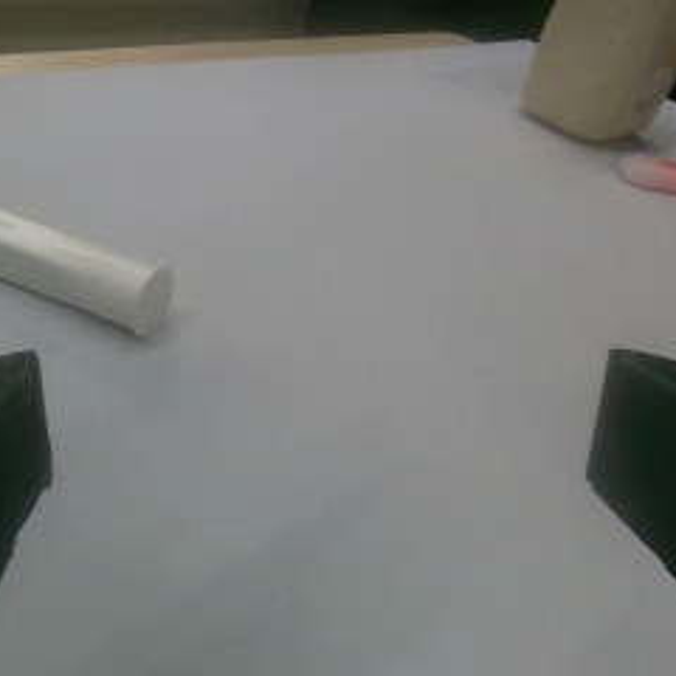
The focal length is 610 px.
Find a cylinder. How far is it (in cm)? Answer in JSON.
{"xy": [60, 266], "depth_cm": 21.8}
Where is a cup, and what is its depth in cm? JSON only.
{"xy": [615, 66], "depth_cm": 40.2}
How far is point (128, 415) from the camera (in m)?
0.195
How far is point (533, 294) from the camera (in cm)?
28.0
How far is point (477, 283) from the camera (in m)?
0.282
